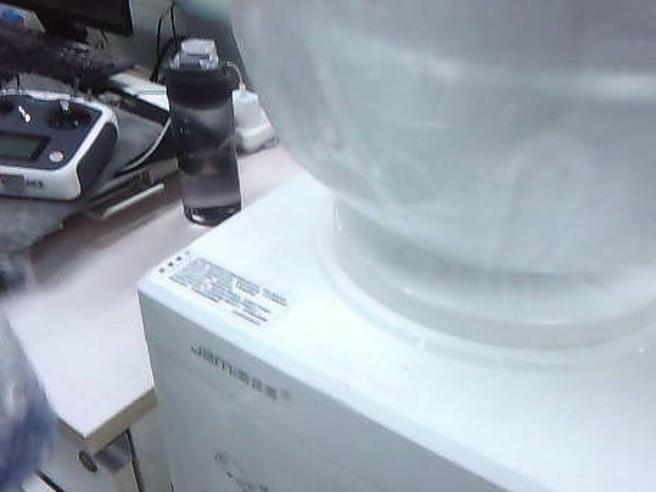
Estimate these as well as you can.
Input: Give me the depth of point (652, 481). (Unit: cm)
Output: about 25.0 cm
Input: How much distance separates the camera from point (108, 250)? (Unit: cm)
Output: about 74.6 cm
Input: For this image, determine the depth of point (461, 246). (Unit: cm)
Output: about 27.9 cm
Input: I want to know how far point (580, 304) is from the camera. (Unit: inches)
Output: about 12.2 in
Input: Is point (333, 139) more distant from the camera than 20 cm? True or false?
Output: true
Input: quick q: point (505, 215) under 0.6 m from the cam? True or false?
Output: true
